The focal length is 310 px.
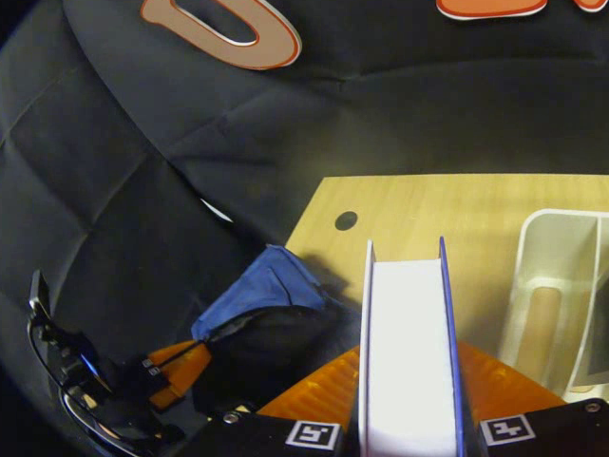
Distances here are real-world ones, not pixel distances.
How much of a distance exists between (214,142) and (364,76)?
420 millimetres

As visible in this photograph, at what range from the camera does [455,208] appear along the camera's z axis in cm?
53.0

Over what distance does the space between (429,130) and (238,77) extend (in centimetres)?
36.5

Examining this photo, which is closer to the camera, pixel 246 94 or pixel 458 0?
pixel 458 0

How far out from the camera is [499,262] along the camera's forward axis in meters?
0.419

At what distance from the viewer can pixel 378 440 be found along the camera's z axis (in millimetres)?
89

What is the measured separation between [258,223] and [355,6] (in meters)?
0.727

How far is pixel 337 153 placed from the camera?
0.640 metres

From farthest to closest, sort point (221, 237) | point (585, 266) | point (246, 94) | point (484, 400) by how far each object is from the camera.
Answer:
point (221, 237)
point (246, 94)
point (585, 266)
point (484, 400)

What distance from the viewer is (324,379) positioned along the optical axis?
113 millimetres

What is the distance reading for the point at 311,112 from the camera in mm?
529

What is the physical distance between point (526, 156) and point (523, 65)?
22.8 centimetres

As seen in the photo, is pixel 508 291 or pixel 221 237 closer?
pixel 508 291

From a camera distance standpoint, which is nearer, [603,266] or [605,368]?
[605,368]

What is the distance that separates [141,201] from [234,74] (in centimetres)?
48.3

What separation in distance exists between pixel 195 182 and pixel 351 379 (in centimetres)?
81.0

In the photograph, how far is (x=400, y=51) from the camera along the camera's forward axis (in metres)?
0.325

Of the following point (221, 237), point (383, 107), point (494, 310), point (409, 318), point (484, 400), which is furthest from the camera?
point (221, 237)

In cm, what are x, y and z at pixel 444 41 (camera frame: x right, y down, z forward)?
(15.0, -26.1, 28.0)

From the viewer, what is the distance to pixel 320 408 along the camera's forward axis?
0.304 ft

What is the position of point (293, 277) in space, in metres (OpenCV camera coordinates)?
(-0.021, 0.092, 0.507)

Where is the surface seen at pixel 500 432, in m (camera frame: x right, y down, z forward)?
(0.046, 0.067, 0.054)

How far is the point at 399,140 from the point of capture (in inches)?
20.74
